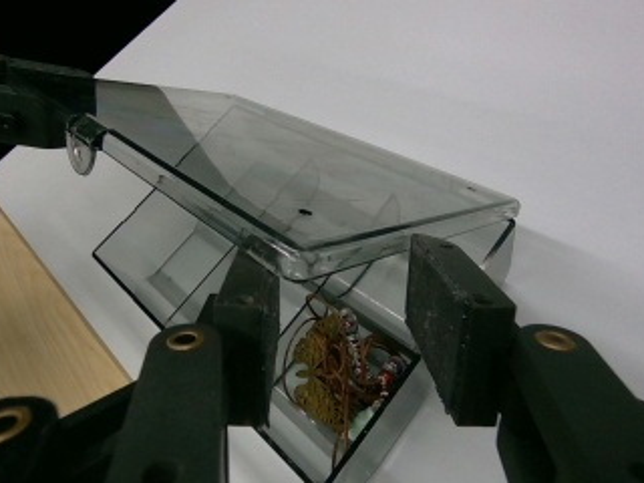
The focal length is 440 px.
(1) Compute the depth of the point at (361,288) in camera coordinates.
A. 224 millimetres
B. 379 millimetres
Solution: A.
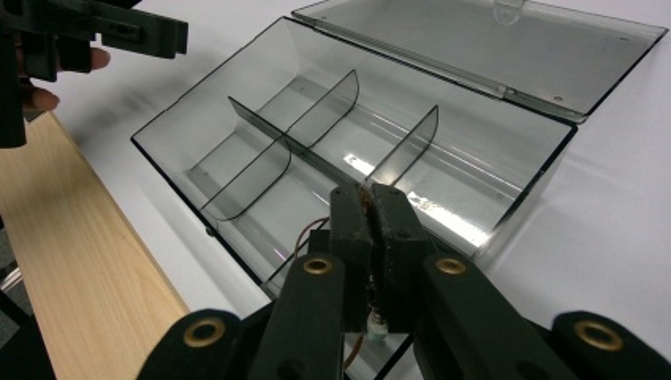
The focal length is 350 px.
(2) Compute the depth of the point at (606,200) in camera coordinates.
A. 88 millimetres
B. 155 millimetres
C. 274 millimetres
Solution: B.
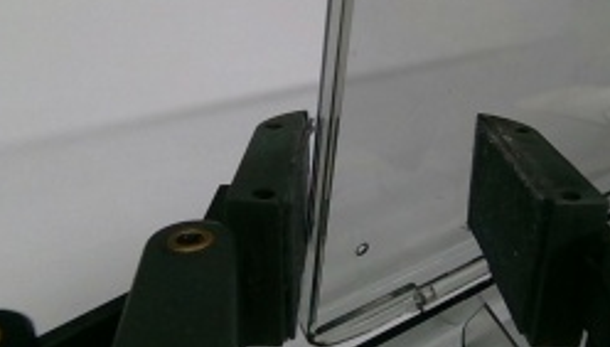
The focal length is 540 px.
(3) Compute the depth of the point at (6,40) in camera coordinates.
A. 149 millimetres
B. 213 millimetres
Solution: B.
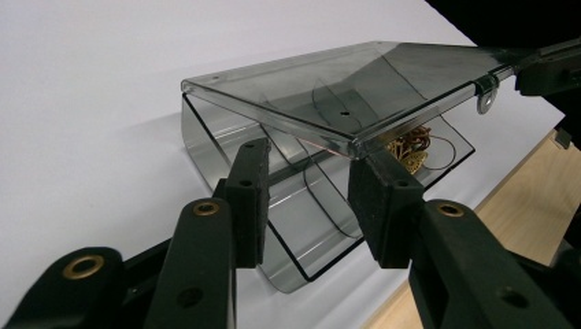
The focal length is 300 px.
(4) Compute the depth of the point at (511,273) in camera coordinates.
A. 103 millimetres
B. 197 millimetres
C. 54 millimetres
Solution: C.
